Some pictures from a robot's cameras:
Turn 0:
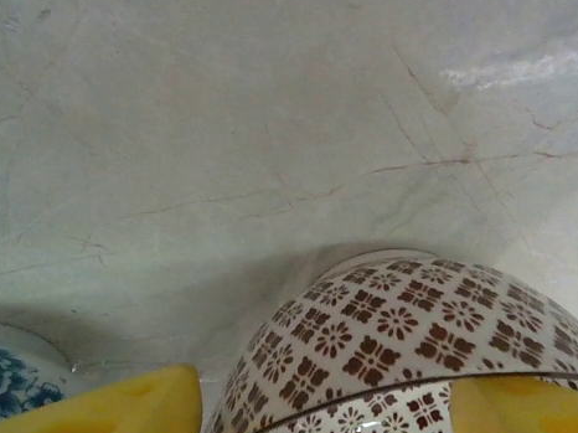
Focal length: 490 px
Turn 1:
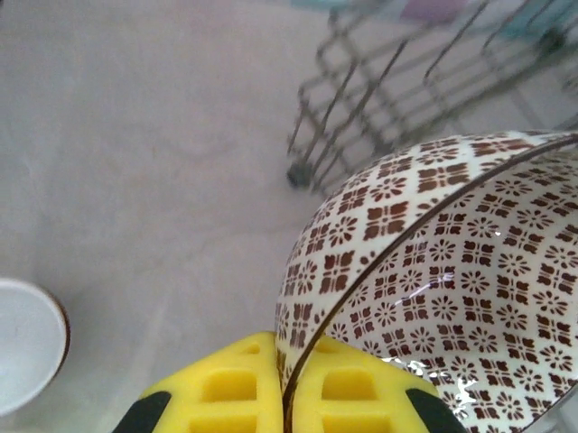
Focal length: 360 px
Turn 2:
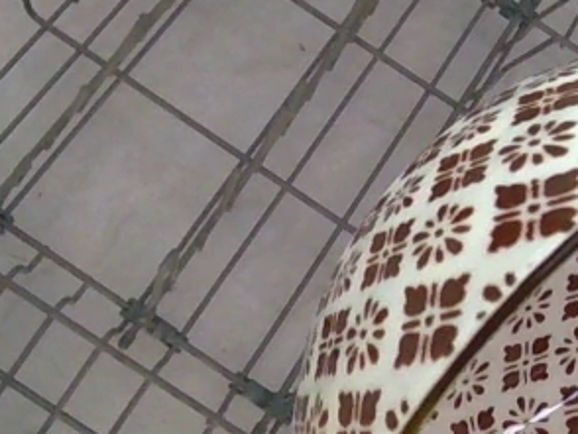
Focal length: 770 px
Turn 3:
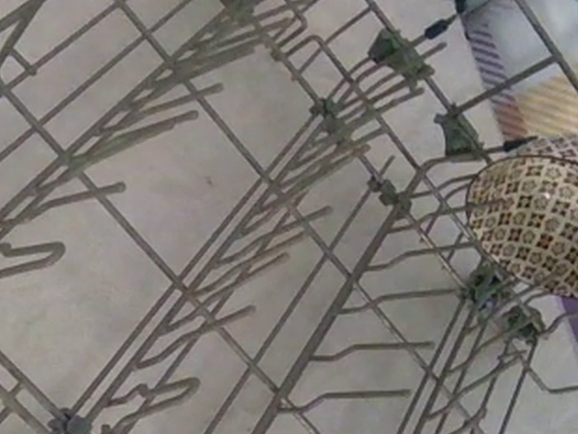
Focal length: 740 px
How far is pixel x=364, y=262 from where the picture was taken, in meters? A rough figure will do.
0.56m.
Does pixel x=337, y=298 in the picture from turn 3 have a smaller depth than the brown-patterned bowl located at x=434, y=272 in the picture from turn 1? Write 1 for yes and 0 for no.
0
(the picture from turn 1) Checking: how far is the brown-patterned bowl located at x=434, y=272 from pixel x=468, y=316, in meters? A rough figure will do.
0.02m.
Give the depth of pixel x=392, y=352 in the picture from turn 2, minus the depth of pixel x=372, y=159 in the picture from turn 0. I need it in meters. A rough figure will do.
-0.05m.
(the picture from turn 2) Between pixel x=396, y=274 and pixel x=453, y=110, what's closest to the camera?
Pixel x=396, y=274.
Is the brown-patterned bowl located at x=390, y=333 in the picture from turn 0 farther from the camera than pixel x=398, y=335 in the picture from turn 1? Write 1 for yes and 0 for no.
0
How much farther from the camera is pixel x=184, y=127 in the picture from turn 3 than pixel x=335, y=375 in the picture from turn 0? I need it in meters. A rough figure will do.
0.43m.
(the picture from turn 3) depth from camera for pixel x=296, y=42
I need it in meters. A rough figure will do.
0.62m.
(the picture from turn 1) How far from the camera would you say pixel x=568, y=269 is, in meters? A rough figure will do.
0.12m.
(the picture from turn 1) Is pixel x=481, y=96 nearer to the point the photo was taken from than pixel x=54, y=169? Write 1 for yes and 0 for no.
0
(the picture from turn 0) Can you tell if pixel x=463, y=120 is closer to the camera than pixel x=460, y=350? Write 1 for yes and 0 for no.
0
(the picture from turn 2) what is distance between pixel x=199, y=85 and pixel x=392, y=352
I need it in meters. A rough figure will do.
0.45m.
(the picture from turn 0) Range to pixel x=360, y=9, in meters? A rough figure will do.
0.10m.
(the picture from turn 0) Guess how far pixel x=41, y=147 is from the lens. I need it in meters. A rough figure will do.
0.11m.
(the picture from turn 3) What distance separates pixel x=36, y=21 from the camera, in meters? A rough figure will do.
0.46m.
